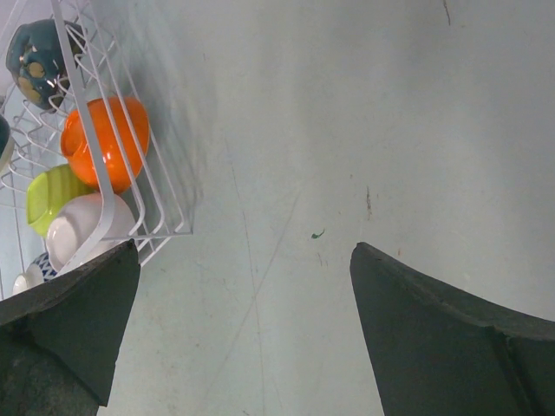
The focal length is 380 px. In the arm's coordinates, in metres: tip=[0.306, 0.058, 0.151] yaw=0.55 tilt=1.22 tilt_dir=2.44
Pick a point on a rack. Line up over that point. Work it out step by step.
Rack: at (85, 112)
Spot straight below the gripper: (380, 265)
Gap right in the image ≈ -0.209 m
Gap up in the image ≈ 0.137 m
Image right, in the arm's axes = (cos(yaw), sin(yaw)) = (cos(0.55), sin(0.55)) = (0.853, 0.523)
Image up, in the arm's axes = (-sin(yaw), cos(yaw)) = (-0.523, 0.853)
Move = gap right * image right + gap up * image up = -0.209 * (0.853, 0.523) + 0.137 * (-0.523, 0.853) = (-0.250, 0.008) m
New position = tip + move = (0.306, 0.058) + (-0.250, 0.008) = (0.056, 0.066) m
Distance to move = sqrt((-0.250)^2 + 0.008^2) = 0.250 m
Lined up already (within 0.02 m)? 0.250 >= 0.02, so no
